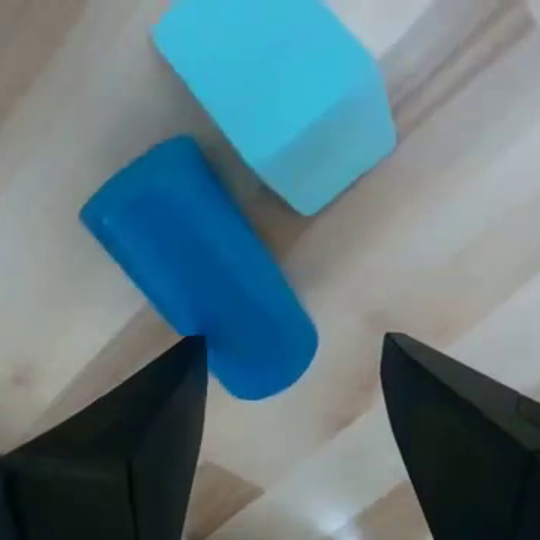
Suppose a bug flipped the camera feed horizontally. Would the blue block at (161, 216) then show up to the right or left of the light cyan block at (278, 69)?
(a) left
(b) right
(b) right
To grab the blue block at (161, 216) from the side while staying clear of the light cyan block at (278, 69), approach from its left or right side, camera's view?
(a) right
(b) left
(b) left
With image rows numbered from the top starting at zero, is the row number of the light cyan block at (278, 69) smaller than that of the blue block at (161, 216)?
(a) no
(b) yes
(b) yes
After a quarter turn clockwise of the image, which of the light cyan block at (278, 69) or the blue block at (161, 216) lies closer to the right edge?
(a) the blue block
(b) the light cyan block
(b) the light cyan block
